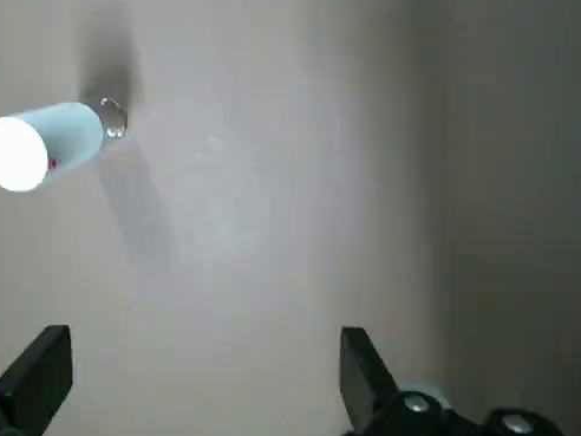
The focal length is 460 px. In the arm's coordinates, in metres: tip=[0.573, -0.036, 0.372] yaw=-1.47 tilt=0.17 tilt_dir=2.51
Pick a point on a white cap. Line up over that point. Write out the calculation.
White cap: at (12, 148)
Going straight down, the gripper lands at: (269, 147)
Error right in the picture ~ -0.195 m
Error up in the picture ~ 0.028 m
Picture right, in the arm's axes = (cos(yaw), sin(yaw)) = (cos(-1.47), sin(-1.47)) = (0.101, -0.995)
Picture up, in the arm's axes = (-sin(yaw), cos(yaw)) = (0.995, 0.101)
Move = error right * picture right + error up * picture up = -0.195 * (0.101, -0.995) + 0.028 * (0.995, 0.101) = (0.008, 0.197) m
Target = tip + move = (0.573, -0.036) + (0.008, 0.197) = (0.581, 0.161) m
Distance to move = sqrt(0.008**2 + 0.197**2) = 0.197 m
Lined up already (within 0.02 m)? 0.197 >= 0.02, so no
